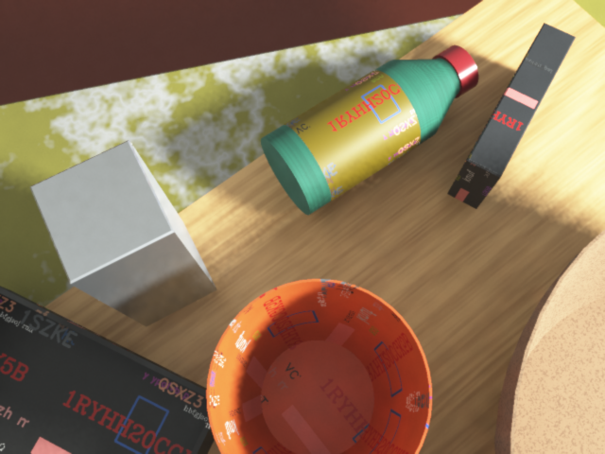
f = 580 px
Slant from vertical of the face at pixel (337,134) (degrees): 79
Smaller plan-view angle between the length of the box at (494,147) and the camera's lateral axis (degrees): 59
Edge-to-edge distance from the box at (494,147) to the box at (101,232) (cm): 15.6
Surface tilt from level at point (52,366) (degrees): 0
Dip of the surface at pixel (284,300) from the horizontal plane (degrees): 86
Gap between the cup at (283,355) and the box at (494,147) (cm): 10.5
